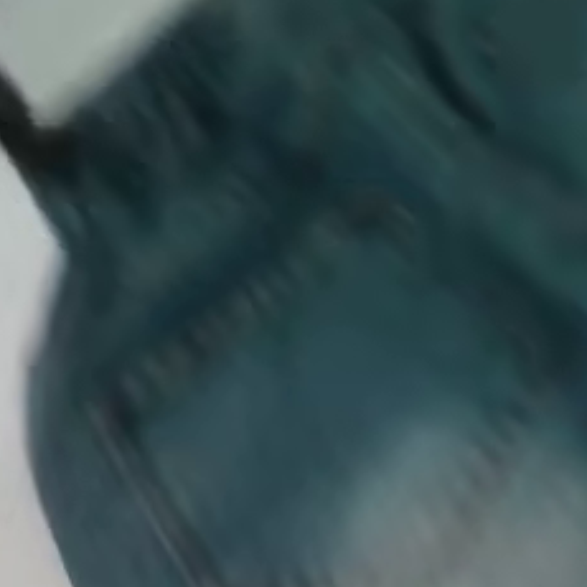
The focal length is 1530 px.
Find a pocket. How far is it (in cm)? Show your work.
Location: (318, 438)
Edges: (171, 558), (510, 295)
Apparent size = sqrt((510 - 171)**2 + (558 - 295)**2) = 429 px
Physical size ~ 12.5 cm
Distance = focal length * physical size / apparent size = 1530 * 12.5 / 429 = 44.6 cm
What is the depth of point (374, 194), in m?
0.513
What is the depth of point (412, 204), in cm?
49.8
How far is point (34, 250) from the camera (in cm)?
62.6
